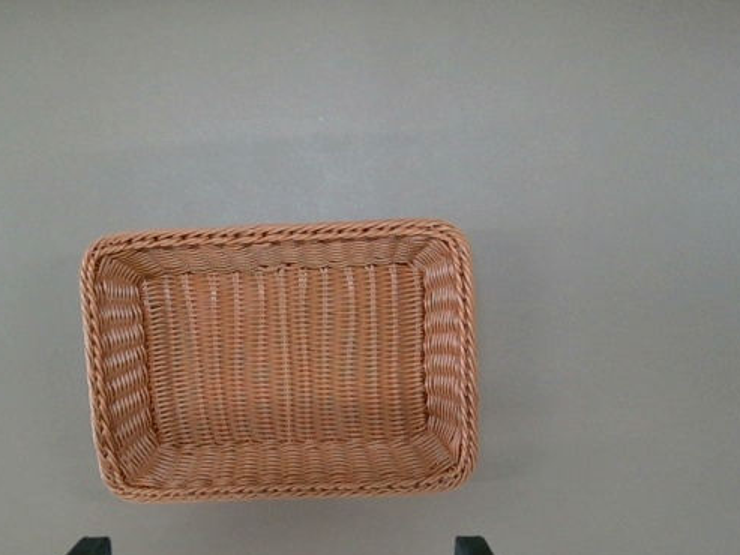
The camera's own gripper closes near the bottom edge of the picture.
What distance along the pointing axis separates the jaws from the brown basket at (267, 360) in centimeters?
about 40.7 centimetres
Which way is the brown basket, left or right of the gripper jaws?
left
